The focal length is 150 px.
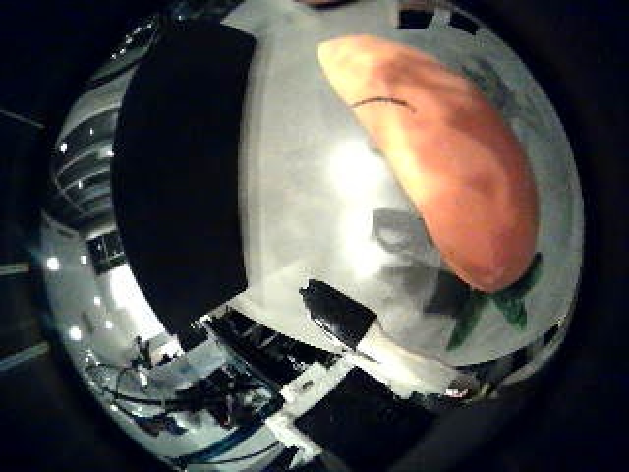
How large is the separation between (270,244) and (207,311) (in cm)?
13.3

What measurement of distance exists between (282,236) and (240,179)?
9.0 centimetres

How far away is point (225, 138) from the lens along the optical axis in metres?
0.132

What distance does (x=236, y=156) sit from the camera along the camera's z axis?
153 millimetres

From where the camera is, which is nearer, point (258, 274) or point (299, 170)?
point (299, 170)

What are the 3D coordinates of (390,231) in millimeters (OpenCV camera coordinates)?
(52, -1, 92)

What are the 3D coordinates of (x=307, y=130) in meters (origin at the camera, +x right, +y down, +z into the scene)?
(-0.004, -0.082, 0.104)

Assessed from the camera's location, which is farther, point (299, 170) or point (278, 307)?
point (278, 307)

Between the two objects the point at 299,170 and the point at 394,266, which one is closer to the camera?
the point at 394,266

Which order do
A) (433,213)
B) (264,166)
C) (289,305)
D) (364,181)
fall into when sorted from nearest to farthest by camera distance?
(433,213) < (364,181) < (264,166) < (289,305)

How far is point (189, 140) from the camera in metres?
0.099

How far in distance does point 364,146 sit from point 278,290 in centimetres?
17.7

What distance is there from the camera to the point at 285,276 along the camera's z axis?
6.36 inches

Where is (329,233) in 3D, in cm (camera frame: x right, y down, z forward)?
(1.4, 0.0, 11.8)

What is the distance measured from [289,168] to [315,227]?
5.6cm

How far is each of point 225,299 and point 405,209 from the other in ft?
0.786

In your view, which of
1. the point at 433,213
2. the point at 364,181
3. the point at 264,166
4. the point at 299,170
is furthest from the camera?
the point at 264,166

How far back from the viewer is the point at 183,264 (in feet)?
0.411

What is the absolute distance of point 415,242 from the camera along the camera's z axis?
85 mm

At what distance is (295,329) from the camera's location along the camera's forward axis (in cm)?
18.4

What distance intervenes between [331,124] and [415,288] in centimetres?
13.5

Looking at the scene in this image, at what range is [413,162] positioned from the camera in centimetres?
4.0

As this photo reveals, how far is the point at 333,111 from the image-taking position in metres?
0.089
